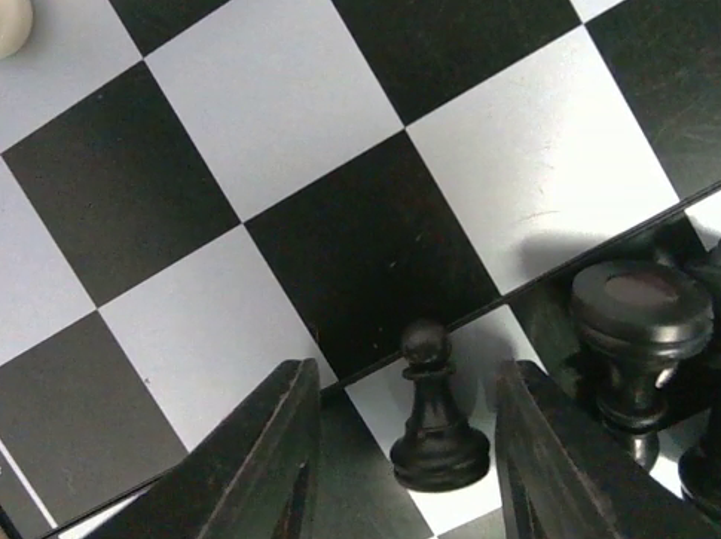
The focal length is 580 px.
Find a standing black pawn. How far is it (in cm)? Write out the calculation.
Location: (437, 422)
Opposite edges: (440, 325), (440, 492)
Span in the image = 492 - 325 = 167 px
True span ≈ 2.5 cm
Distance from the camera = focal length · true span / span in the image = 580 · 2.5 / 167 = 8.7 cm
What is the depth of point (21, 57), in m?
0.097
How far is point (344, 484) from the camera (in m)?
0.102
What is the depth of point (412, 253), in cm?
9.5
